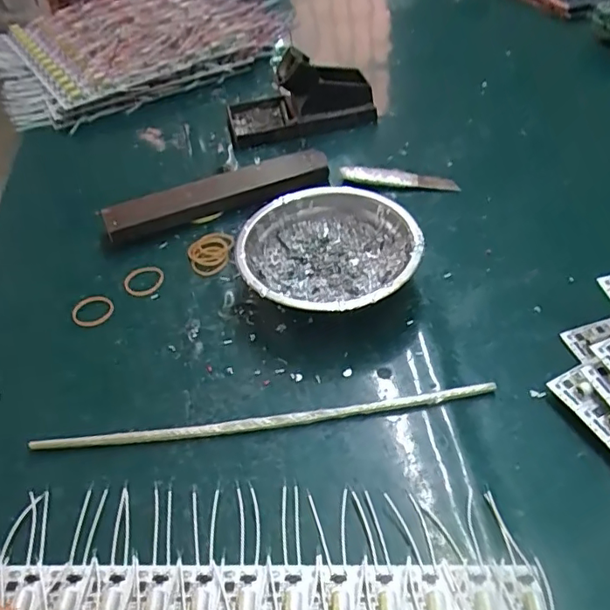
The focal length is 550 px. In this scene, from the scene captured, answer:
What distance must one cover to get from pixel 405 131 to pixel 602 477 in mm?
355

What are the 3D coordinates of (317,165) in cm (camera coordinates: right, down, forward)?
(1.1, -12.5, 49.7)

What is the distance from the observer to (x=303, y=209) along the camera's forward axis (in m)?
0.43

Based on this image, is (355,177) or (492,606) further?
(355,177)

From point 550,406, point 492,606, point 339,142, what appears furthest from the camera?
point 339,142

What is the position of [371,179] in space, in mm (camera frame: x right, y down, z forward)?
(58, -108, 477)

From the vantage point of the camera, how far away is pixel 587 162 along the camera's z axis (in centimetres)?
49.3

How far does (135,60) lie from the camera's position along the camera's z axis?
648mm

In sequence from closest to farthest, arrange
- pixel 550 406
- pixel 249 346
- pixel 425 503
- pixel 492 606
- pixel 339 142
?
pixel 492 606 < pixel 425 503 < pixel 550 406 < pixel 249 346 < pixel 339 142

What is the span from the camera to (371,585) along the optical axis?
27.0 cm

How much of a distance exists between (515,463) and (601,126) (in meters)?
0.37

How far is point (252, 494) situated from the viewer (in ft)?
0.98

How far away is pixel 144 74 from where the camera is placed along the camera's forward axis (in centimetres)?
60.3

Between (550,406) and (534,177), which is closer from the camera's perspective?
(550,406)

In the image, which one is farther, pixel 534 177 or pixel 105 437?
pixel 534 177

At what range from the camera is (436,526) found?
28.7 centimetres

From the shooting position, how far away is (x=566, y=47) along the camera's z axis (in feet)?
2.02

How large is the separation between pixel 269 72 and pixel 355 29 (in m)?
0.11

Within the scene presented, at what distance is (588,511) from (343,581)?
0.430ft

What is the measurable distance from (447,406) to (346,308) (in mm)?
85

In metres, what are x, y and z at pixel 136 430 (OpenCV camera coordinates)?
(-0.103, 0.077, 0.338)

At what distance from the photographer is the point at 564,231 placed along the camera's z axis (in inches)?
16.70

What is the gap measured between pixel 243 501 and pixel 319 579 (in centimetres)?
5.7
